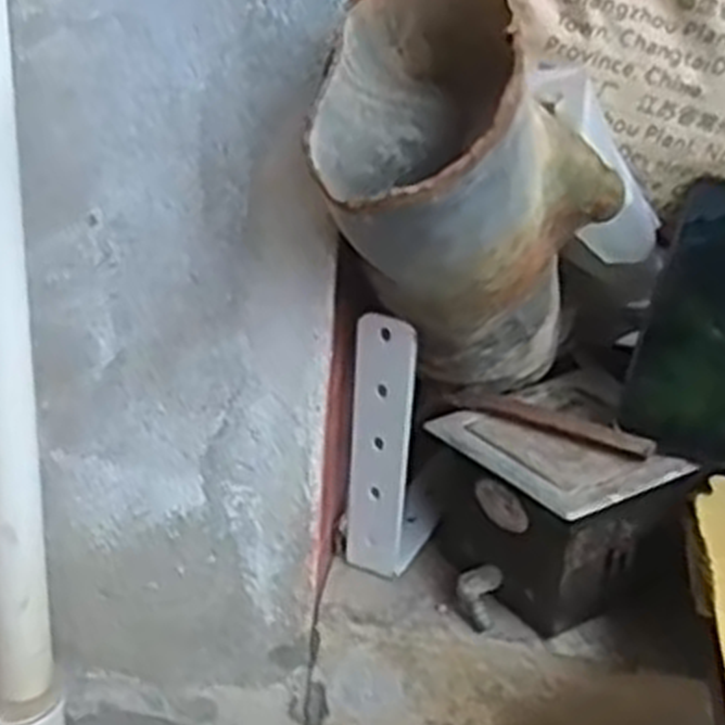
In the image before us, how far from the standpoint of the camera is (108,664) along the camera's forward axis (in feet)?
2.467

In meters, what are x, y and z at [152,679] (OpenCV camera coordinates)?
(-0.157, 0.239, 0.751)

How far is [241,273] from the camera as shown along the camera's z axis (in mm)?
597

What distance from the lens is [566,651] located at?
2.245 ft

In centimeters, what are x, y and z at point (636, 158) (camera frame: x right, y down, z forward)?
(16.2, -12.2, 66.5)

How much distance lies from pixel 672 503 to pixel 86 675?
43.7 cm

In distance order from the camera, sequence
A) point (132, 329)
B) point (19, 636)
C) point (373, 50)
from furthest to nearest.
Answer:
1. point (19, 636)
2. point (132, 329)
3. point (373, 50)

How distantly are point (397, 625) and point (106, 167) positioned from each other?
0.354m

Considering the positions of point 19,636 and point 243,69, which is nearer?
point 243,69

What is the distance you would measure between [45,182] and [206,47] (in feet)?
0.418

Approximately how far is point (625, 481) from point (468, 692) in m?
0.184

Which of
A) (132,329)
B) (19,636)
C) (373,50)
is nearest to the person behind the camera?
(373,50)

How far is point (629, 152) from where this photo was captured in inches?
26.07

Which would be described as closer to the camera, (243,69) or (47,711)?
(243,69)

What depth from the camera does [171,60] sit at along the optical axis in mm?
547

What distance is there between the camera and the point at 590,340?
0.808 metres

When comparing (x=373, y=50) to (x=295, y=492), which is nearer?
(x=373, y=50)

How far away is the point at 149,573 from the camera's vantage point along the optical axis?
705 millimetres

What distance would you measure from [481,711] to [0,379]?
0.395 metres

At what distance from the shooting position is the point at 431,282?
56.3 cm

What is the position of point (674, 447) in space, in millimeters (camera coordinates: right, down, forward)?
(190, 54, 676)

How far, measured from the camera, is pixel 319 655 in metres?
0.719

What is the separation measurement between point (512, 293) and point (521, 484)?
12.4cm
